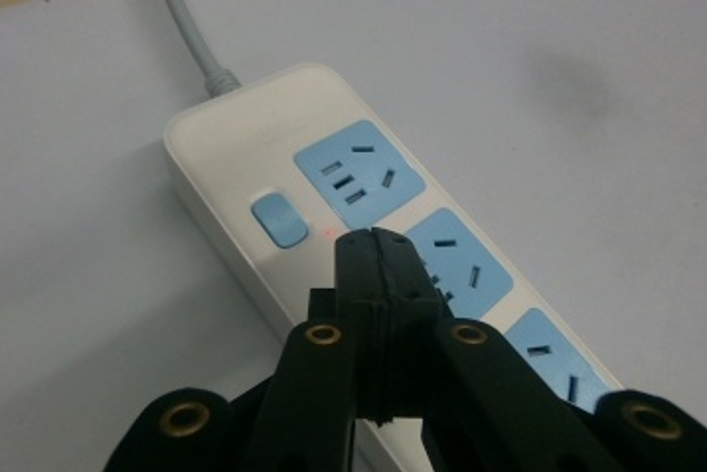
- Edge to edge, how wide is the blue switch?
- 1.2 centimeters.
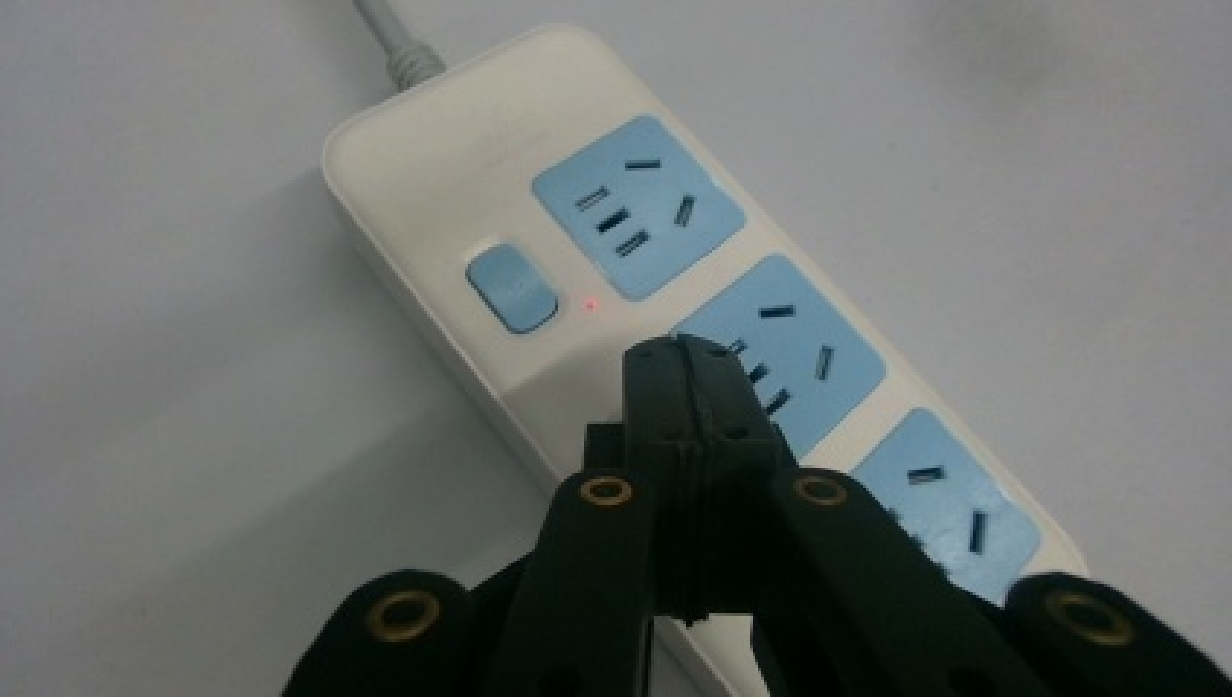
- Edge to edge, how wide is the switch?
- 1.2 centimeters.
